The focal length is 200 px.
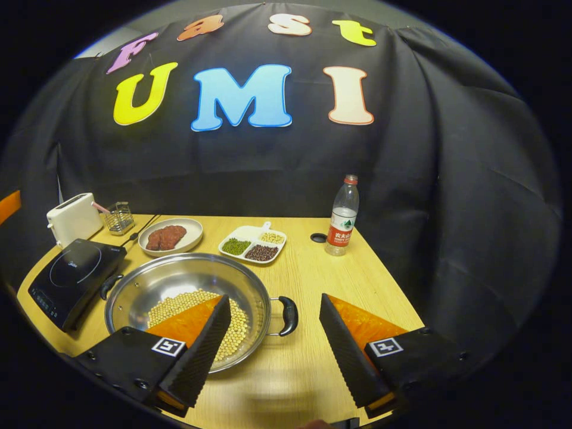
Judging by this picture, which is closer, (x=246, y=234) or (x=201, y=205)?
(x=246, y=234)

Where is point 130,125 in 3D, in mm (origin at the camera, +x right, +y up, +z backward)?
(-644, 436, -520)

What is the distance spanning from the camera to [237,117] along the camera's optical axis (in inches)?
22.74

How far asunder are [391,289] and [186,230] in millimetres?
619

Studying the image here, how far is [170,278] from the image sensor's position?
1.043ft

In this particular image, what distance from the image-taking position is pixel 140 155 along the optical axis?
1.935 ft

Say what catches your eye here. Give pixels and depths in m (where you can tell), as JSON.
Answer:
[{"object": "table", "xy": [347, 280], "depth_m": 0.400}, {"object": "induction cooktop", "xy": [72, 280]}]

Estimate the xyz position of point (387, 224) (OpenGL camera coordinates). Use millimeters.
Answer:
(441, -49, -749)

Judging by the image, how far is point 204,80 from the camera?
0.494 metres

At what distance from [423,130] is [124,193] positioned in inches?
52.67

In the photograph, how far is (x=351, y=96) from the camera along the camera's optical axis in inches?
21.83

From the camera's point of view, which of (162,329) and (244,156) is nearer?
(162,329)

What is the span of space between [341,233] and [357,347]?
0.414 meters

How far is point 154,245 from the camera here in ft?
1.475

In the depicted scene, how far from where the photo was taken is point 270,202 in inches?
28.37

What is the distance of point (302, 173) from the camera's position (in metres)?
0.682

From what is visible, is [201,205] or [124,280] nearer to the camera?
[124,280]

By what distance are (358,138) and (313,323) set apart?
2.216ft
